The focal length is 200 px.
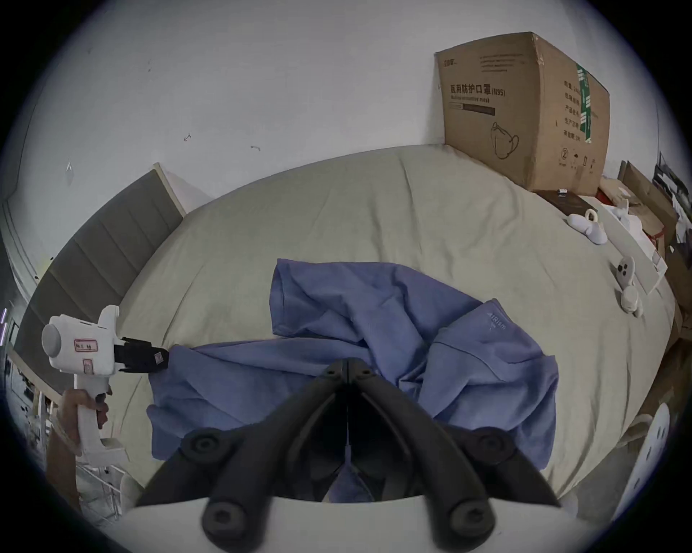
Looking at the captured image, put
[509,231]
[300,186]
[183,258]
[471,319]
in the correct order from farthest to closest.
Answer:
[300,186], [183,258], [509,231], [471,319]

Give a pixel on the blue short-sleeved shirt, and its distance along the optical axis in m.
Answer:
(375, 337), 0.205 m

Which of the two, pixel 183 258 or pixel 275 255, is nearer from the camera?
pixel 275 255

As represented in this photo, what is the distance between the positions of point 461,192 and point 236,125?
3.203 feet

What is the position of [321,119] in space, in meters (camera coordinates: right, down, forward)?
(-0.108, -0.701, 0.736)

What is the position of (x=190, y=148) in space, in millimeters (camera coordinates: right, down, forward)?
(-798, -660, 712)

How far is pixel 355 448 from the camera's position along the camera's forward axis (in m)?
0.081

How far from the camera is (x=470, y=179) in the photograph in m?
0.466

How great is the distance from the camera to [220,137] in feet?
2.353

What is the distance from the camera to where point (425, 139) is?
811mm

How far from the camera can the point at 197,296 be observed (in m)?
0.353

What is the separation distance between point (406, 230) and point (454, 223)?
97 millimetres

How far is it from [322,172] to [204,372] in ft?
2.366

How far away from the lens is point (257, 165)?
0.854 meters

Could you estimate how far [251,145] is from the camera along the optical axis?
2.556 feet

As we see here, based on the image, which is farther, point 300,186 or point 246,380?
point 300,186

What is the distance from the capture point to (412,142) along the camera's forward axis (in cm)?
82.6

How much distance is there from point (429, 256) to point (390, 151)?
0.700m
